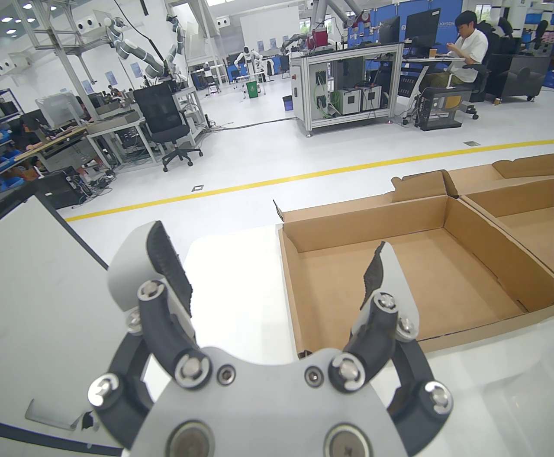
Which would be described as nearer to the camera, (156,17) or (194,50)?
(156,17)

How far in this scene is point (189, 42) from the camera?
4.899m

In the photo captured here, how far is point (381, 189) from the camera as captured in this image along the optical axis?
1714mm

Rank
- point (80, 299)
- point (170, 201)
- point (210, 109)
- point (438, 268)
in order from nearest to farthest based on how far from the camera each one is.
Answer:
point (438, 268) < point (80, 299) < point (170, 201) < point (210, 109)

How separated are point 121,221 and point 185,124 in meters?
1.615

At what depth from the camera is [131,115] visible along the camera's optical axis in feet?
9.615

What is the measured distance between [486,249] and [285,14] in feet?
22.221

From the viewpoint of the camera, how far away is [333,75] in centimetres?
285.0

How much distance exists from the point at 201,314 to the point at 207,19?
7.242 meters

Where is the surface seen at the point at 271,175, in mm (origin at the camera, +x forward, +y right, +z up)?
(2225, 15, 598)

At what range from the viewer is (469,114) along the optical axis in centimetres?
264.1

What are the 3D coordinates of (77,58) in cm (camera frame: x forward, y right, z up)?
(321.1, -335.7, 301.9)

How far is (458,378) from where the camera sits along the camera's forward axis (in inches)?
8.42

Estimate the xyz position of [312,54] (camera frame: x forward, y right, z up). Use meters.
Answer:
(2.432, 0.524, 2.159)

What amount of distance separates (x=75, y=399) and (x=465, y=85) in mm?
4229

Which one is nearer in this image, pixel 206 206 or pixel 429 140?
pixel 206 206

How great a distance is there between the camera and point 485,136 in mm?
2133

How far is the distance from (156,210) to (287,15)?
227.63 inches

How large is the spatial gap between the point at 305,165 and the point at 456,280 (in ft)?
6.966

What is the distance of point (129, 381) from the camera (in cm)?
6.6

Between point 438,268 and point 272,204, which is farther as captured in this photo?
point 272,204

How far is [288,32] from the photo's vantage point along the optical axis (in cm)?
486.8

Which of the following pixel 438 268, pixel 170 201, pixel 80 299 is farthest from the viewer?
pixel 170 201
